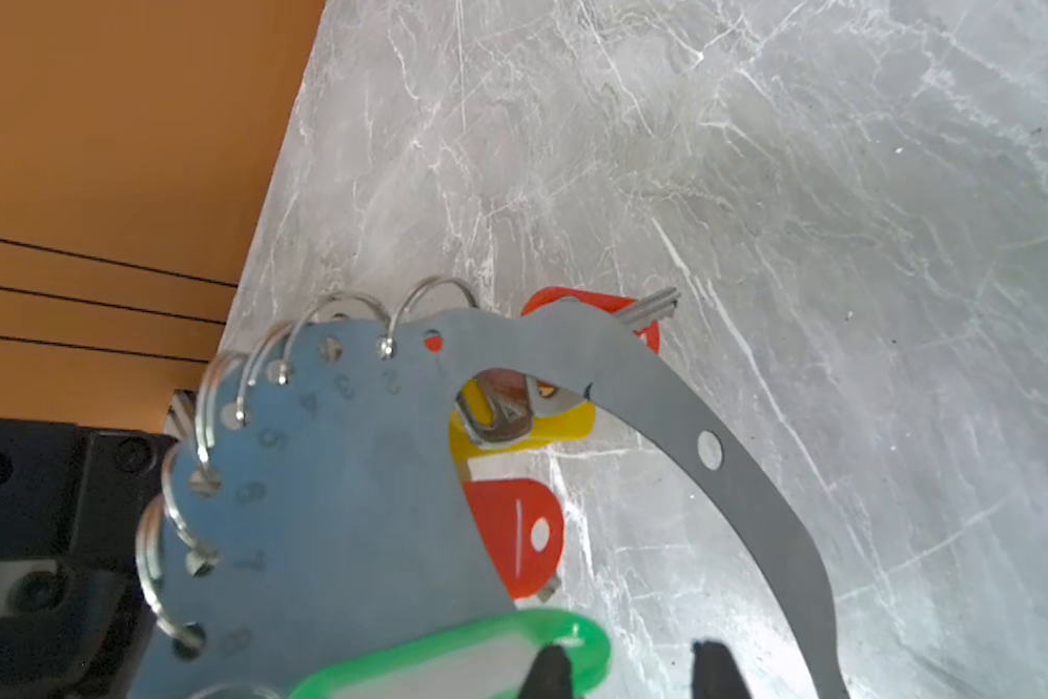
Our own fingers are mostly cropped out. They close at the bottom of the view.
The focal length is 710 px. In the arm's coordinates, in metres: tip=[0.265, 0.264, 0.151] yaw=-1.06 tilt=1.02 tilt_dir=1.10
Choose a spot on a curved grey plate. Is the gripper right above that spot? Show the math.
Curved grey plate: at (345, 506)
Spot straight below the gripper: (964, 591)
Offset right in the picture ≈ -0.040 m
Offset up in the picture ≈ 0.021 m
Picture right, in the arm's axes = (cos(yaw), sin(yaw)) = (cos(-1.06), sin(-1.06)) = (0.489, -0.872)
Picture up, in the arm's axes = (-sin(yaw), cos(yaw)) = (0.872, 0.489)
Move = offset right × picture right + offset up × picture up = -0.040 × (0.489, -0.872) + 0.021 × (0.872, 0.489) = (-0.001, 0.045) m
New position = tip + move = (0.265, 0.264) + (-0.001, 0.045) = (0.264, 0.309) m
Distance to move = √((-0.001)² + 0.045²) = 0.045 m
Lined up (within 0.02 m)? 0.045 ≥ 0.02, so no
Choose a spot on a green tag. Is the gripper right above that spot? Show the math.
Green tag: at (431, 695)
Spot straight below the gripper: (964, 591)
Offset right in the picture ≈ -0.023 m
Offset up in the picture ≈ -0.003 m
Picture right, in the arm's axes = (cos(yaw), sin(yaw)) = (cos(-1.06), sin(-1.06)) = (0.489, -0.872)
Picture up, in the arm's axes = (-sin(yaw), cos(yaw)) = (0.872, 0.489)
Move = offset right × picture right + offset up × picture up = -0.023 × (0.489, -0.872) + (-0.003) × (0.872, 0.489) = (-0.014, 0.019) m
New position = tip + move = (0.265, 0.264) + (-0.014, 0.019) = (0.251, 0.283) m
Distance to move = √((-0.014)² + 0.019²) = 0.024 m
Lined up (within 0.02 m)? 0.024 ≥ 0.02, so no
